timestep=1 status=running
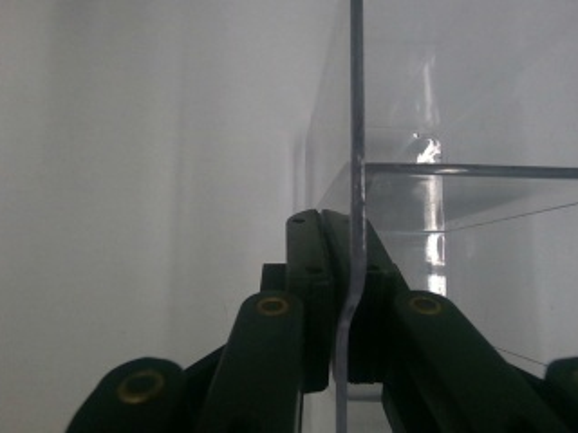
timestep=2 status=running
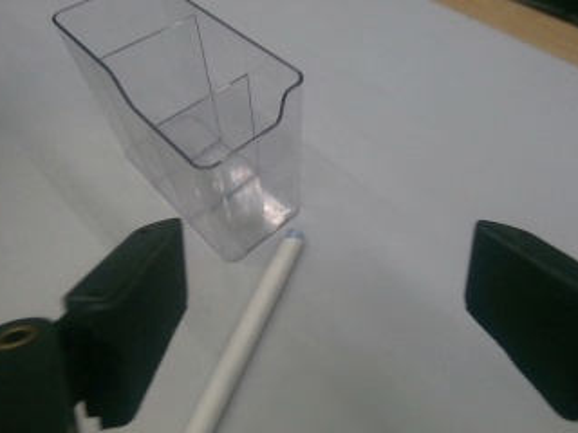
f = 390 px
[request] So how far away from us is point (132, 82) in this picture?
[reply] around 0.208 meters
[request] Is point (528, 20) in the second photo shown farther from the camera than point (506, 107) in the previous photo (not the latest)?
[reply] yes
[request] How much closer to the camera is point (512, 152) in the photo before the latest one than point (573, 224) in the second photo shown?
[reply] 0.068 meters
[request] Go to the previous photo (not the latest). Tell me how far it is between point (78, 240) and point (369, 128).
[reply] around 0.134 meters
